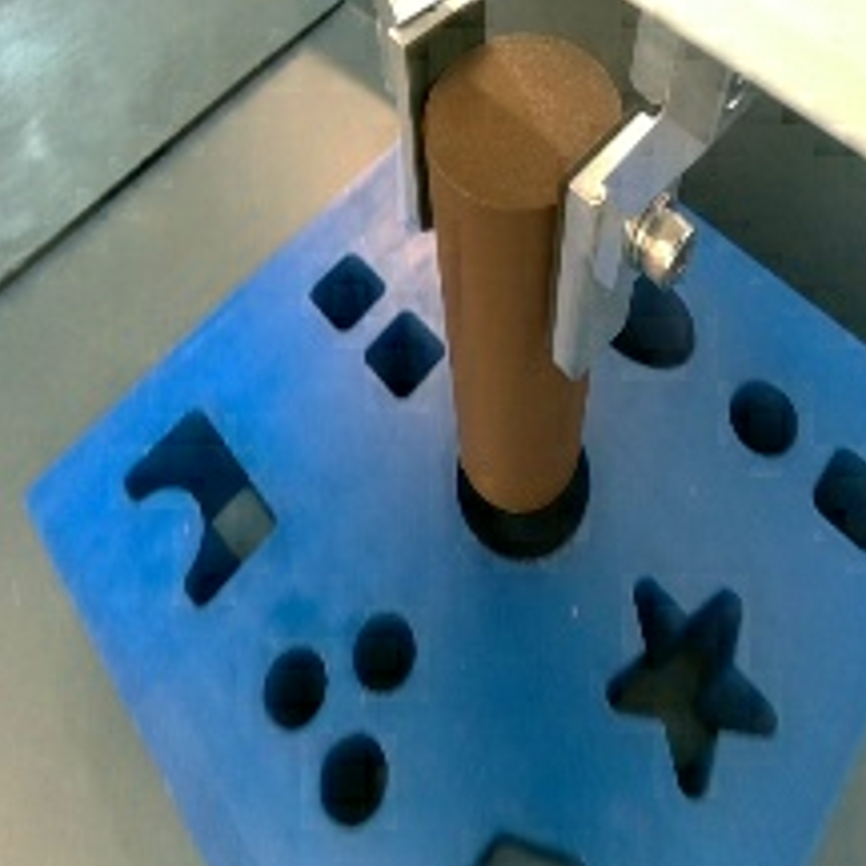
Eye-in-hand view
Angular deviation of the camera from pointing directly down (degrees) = 28°
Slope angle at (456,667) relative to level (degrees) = 0°
